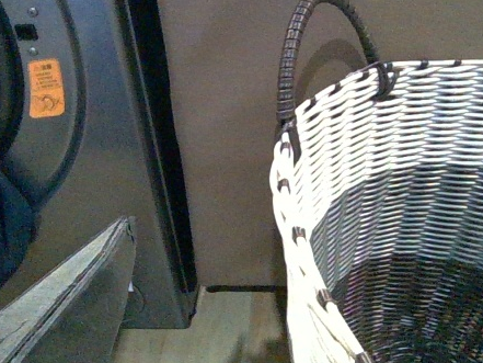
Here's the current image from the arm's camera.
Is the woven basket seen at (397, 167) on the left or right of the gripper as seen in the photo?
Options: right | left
right
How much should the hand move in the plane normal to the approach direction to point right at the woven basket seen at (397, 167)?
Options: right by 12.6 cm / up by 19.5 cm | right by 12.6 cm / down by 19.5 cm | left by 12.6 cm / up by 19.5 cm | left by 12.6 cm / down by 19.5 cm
right by 12.6 cm / down by 19.5 cm
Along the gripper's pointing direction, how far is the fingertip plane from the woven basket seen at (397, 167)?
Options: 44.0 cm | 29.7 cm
29.7 cm
